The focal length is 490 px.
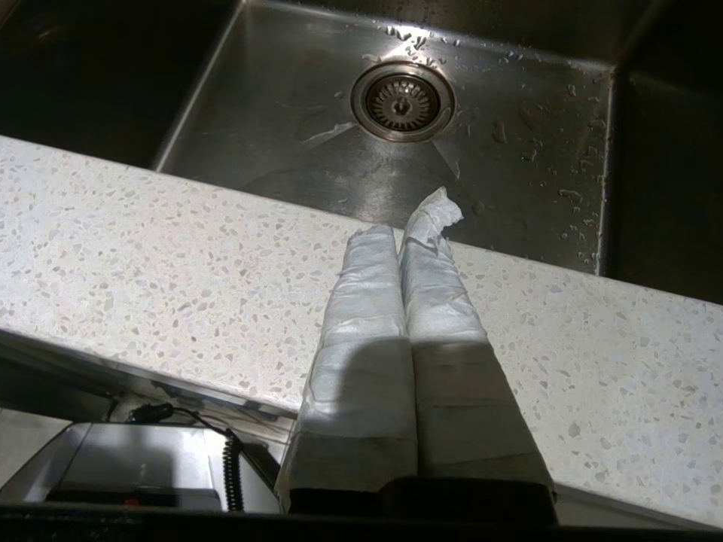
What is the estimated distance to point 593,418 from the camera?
8.31 inches

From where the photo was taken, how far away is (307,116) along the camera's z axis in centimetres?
55.7

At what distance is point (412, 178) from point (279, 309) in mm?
328

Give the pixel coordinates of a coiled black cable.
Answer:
[231,470]

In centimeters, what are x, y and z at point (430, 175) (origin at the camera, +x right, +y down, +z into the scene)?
(7.4, -10.2, 52.5)

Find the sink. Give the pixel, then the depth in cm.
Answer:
[317, 150], 53.9 cm

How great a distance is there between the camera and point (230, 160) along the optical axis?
0.534 meters

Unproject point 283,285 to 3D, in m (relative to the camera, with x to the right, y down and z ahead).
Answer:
(-0.038, 0.007, 0.238)

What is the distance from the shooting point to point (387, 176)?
52.6cm

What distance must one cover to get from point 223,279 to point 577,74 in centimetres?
53.3

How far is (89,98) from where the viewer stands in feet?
1.350

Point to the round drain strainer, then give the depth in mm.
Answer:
[403, 100], 564 mm

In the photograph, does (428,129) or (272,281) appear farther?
(428,129)

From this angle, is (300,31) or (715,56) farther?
(300,31)

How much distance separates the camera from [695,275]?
0.348 meters

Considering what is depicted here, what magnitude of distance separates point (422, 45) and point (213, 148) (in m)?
0.286

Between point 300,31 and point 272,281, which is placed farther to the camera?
point 300,31

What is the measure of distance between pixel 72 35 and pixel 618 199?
1.705 feet

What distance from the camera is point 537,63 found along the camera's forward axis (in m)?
0.590

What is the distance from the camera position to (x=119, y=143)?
0.459 metres
